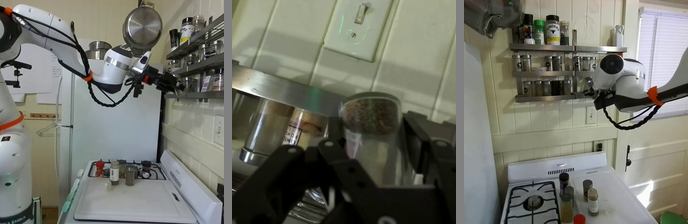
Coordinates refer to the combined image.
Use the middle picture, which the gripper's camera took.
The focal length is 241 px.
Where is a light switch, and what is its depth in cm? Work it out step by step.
Location: (360, 24)
Opposite edges: (335, 9), (384, 25)
Size in the image = √((384 - 335)² + (25 - 9)²) = 52 px
Actual size ≈ 7.2 cm
Depth = focal length · actual size / size in the image = 241 · 7.2 / 52 = 33.4 cm
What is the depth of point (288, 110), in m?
0.284
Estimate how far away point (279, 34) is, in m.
0.336
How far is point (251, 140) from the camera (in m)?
0.277
